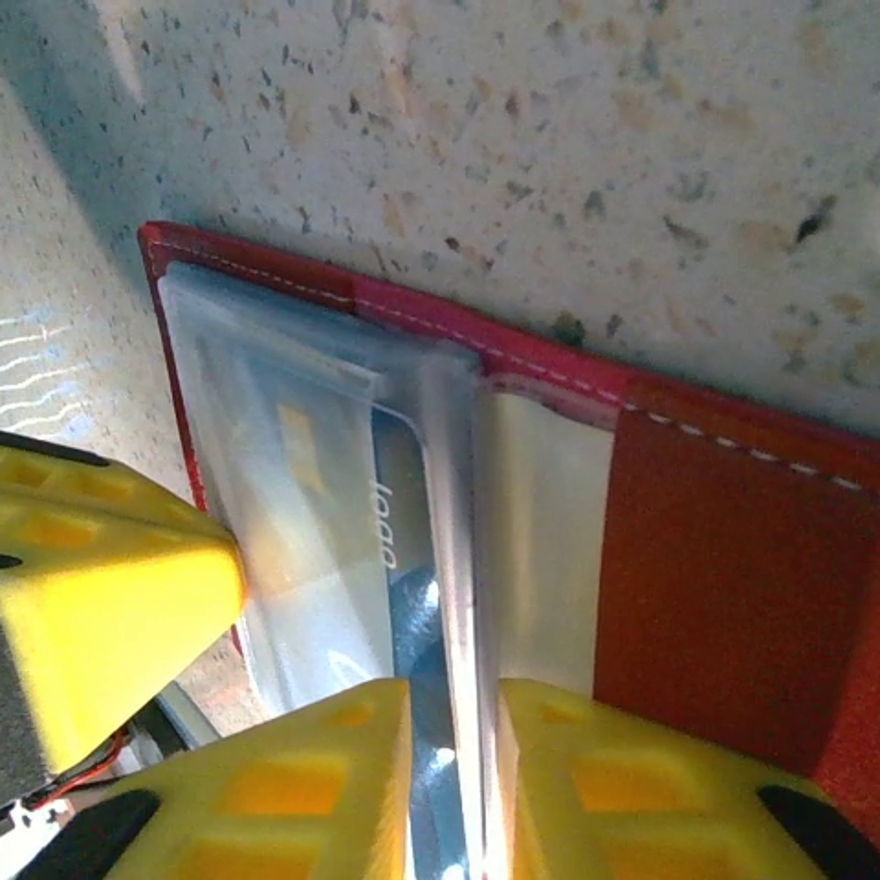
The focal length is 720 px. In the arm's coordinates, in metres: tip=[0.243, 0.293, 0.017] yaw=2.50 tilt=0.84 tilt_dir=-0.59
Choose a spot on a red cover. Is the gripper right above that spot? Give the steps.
Red cover: at (813, 587)
Going straight down, the gripper lands at: (461, 708)
Offset right in the image ≈ 0.034 m
Offset up in the image ≈ 0.037 m
Image right, in the arm's axes = (cos(yaw), sin(yaw)) = (cos(2.50), sin(2.50)) = (-0.801, 0.598)
Image up, in the arm's axes = (-sin(yaw), cos(yaw)) = (-0.598, -0.801)
Move = offset right * image right + offset up * image up = 0.034 * (-0.801, 0.598) + 0.037 * (-0.598, -0.801) = (-0.049, -0.009) m
Goal = tip + move = (0.243, 0.293) + (-0.049, -0.009) = (0.194, 0.284) m
Distance to move = sqrt((-0.049)^2 + (-0.009)^2) = 0.050 m
Lined up (within 0.02 m)? 0.050 >= 0.02, so no
